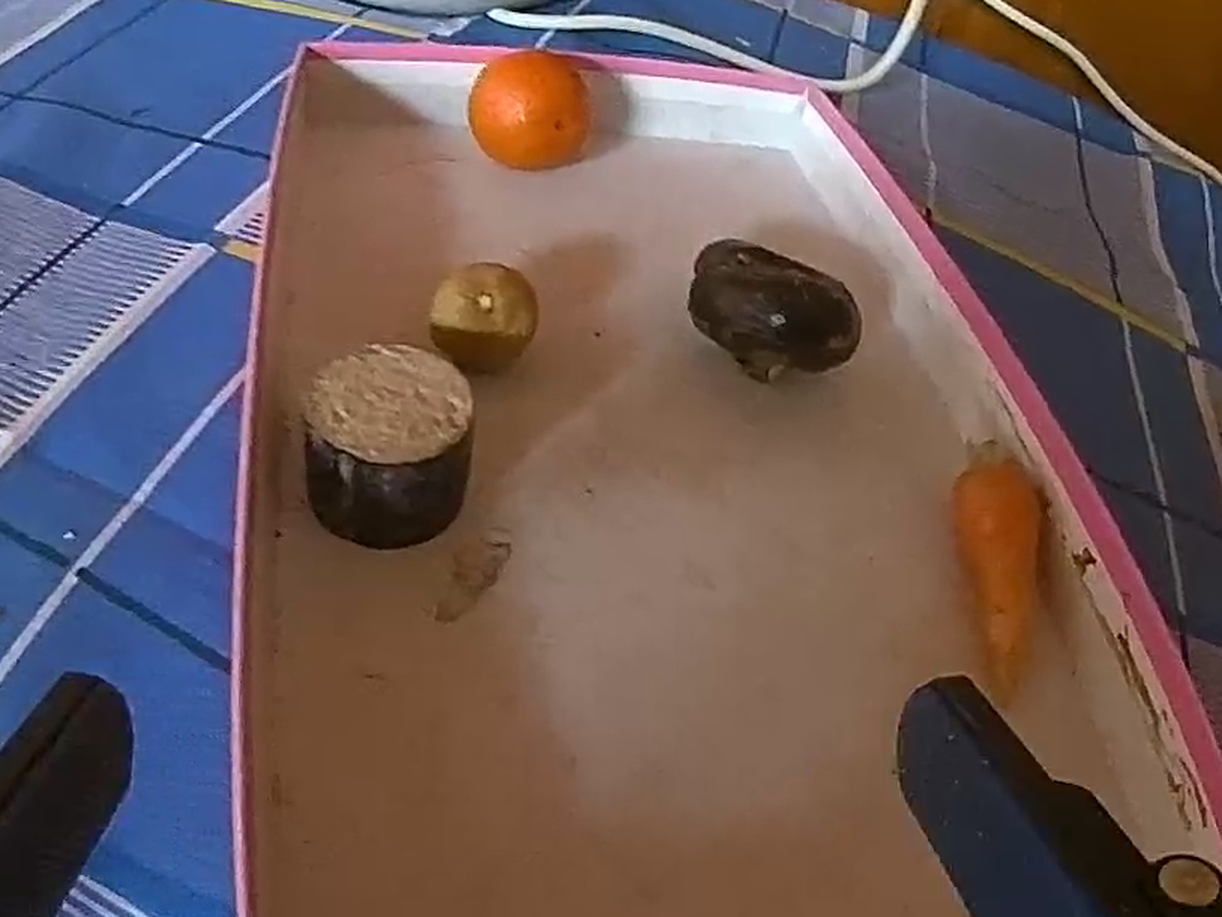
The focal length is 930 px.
Q: If someone viewed this photo upside down, would the dark fruit near 772,308 look lower than the carrot to them?
A: Yes.
Q: If image x increased to the left instead, would the x of the carrot minus the x of the small brown fruit near 482,315 be negative or positive?
A: Negative.
Q: With the camera looking straight north, which compass direction, west or east, leads from the dark fruit near 772,308 toward the carrot?
A: East.
Q: Suppose the robot picks up the small brown fruit near 482,315, then the dark fruit near 772,308. Which way does its hand move between the picks, left or right?
A: Right.
